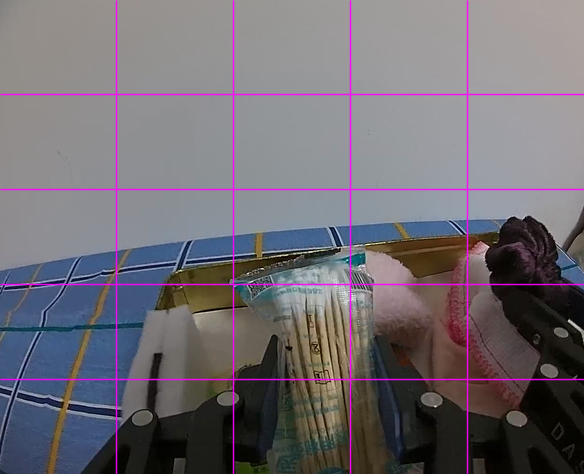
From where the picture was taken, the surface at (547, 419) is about 49 millimeters away.
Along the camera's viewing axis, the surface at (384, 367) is 92 millimeters out.
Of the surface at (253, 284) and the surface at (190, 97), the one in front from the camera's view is the surface at (253, 284).
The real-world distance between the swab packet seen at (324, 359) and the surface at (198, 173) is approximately 233 millimeters.
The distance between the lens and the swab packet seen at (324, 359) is 110 millimeters.
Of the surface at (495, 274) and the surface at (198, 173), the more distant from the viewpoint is the surface at (198, 173).
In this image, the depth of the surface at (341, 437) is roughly 88 millimeters.
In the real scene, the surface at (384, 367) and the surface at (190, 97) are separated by 264 millimeters, point to point.
